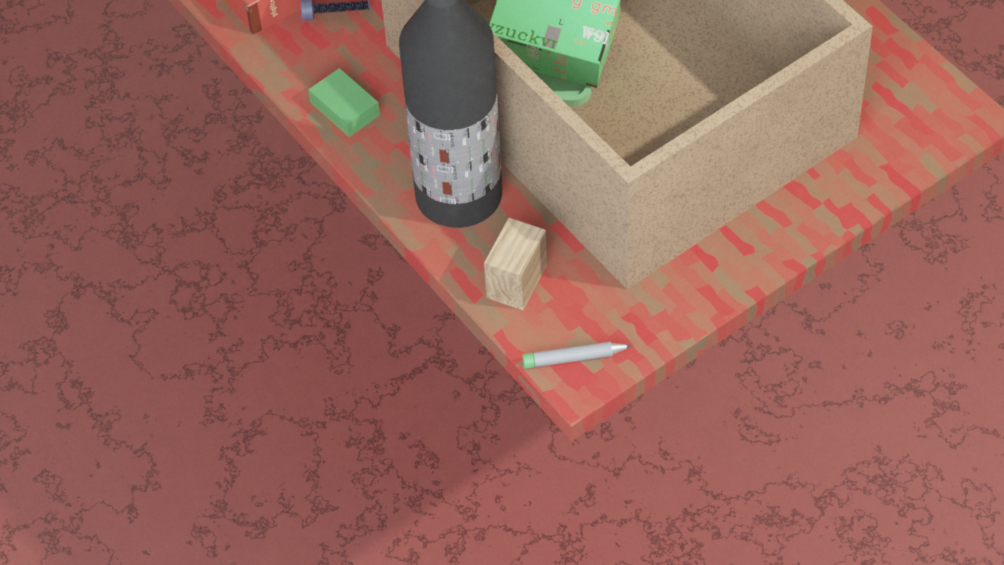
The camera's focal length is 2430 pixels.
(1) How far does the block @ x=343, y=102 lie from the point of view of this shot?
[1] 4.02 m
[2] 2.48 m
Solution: [2]
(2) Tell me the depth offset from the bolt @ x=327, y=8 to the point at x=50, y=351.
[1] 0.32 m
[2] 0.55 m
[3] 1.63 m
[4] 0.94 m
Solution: [2]
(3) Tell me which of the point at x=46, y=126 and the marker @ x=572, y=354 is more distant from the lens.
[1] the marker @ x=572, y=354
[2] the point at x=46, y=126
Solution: [2]
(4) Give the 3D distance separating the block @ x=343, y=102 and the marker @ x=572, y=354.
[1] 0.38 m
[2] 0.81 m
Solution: [1]
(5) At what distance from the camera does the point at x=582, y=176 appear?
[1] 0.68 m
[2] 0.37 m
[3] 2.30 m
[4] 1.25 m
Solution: [3]
